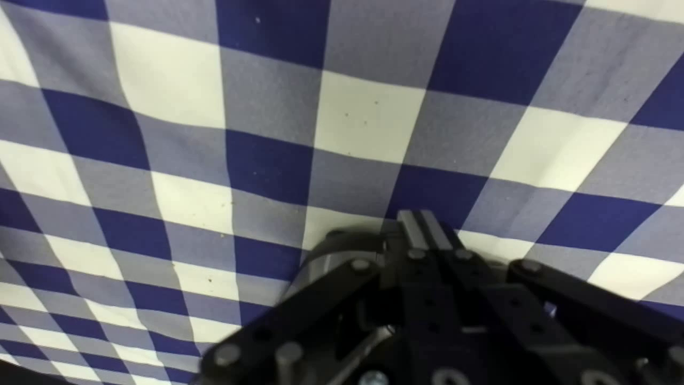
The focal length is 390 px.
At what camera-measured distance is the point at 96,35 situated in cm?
16.5

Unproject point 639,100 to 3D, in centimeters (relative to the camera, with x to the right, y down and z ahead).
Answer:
(12.1, -3.8, 16.1)

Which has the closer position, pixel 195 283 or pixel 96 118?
pixel 96 118

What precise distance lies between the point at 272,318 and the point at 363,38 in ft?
0.37

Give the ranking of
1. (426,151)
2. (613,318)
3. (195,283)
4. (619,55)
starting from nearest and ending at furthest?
1. (613,318)
2. (619,55)
3. (426,151)
4. (195,283)

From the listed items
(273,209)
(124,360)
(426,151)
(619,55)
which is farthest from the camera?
(124,360)

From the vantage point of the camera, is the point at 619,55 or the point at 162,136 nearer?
the point at 619,55

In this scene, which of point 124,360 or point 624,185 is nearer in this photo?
point 624,185

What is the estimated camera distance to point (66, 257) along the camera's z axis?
285 mm

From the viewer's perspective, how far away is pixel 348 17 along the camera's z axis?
149mm

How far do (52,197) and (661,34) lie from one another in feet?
1.03

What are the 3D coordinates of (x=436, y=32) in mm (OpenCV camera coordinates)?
(36, -62, 150)

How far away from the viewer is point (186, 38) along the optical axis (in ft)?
0.53

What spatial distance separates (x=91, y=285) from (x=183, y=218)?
0.436ft

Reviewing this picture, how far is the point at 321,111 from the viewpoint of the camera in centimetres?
17.9

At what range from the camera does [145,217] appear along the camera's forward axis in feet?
0.80

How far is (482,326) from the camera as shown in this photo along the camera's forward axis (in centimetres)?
10.5

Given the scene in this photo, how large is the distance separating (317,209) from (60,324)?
30.5 centimetres

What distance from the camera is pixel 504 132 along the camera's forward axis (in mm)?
177

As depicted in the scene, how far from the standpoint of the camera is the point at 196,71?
0.17 meters

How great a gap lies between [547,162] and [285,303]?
5.75 inches

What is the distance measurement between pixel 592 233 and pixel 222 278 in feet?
0.78

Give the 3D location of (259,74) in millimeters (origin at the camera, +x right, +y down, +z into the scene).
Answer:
(-36, -51, 169)
